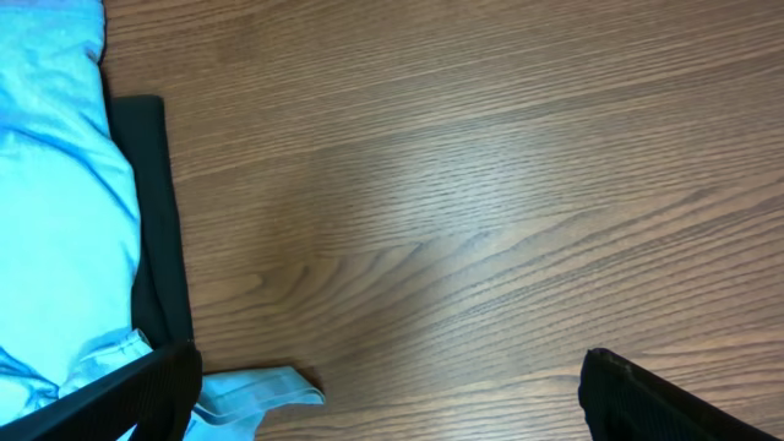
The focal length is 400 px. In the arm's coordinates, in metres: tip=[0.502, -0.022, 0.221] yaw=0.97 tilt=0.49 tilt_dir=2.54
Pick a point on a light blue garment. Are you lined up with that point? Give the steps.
Light blue garment: at (69, 214)
Going straight down, the gripper lands at: (392, 272)
Error right in the image ≈ -0.247 m
Error up in the image ≈ 0.044 m
Image right, in the arm's axes = (cos(yaw), sin(yaw)) = (cos(0.97), sin(0.97)) = (0.565, 0.825)
Image up, in the arm's axes = (-sin(yaw), cos(yaw)) = (-0.825, 0.565)
Move = error right × image right + error up × image up = -0.247 × (0.565, 0.825) + 0.044 × (-0.825, 0.565) = (-0.176, -0.179) m
Goal = tip + move = (0.502, -0.022) + (-0.176, -0.179) = (0.326, -0.201) m
Length of the move = √((-0.176)² + (-0.179)²) = 0.251 m
Lined up (within 0.02 m)? 0.251 ≥ 0.02, so no
